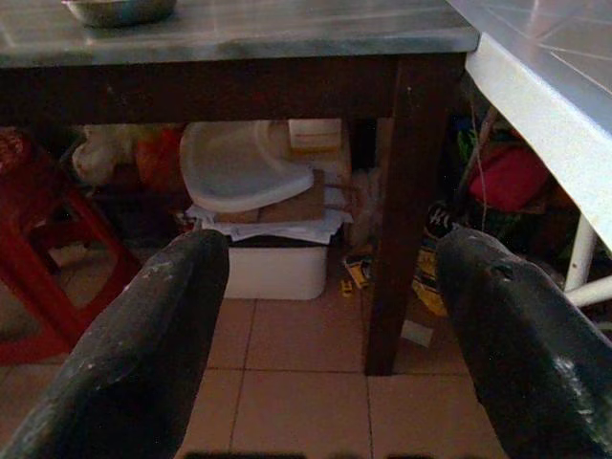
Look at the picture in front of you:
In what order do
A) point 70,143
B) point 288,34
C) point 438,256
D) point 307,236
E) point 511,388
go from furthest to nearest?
point 70,143 > point 307,236 > point 288,34 > point 438,256 > point 511,388

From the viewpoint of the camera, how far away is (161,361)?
0.062 m

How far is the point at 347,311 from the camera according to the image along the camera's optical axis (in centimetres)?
97.8

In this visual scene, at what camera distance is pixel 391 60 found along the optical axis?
0.388m

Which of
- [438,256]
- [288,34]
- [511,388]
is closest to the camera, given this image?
[511,388]

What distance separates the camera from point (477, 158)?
0.847 meters

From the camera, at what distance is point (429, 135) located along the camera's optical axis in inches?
17.43

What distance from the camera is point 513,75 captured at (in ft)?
0.980

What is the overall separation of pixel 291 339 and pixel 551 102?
31.10 inches

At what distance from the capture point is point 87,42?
387 mm

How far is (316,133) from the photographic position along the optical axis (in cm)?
96.3

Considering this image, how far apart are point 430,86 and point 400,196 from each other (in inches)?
5.95

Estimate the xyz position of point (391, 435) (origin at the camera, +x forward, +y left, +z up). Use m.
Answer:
(0.771, -0.166, -0.412)

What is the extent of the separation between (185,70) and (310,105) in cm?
13.4

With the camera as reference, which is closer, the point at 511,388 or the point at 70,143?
the point at 511,388

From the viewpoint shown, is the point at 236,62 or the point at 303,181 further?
the point at 303,181

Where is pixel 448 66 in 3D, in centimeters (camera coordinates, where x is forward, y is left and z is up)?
(38.6, -14.0, 16.2)

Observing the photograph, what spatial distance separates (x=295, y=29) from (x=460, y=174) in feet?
2.194

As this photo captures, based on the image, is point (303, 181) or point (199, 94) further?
point (303, 181)

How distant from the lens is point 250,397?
84.1 centimetres

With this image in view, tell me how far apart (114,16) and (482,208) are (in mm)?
797

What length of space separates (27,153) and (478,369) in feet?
2.875

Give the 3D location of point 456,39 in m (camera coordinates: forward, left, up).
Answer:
(0.361, -0.139, 0.177)
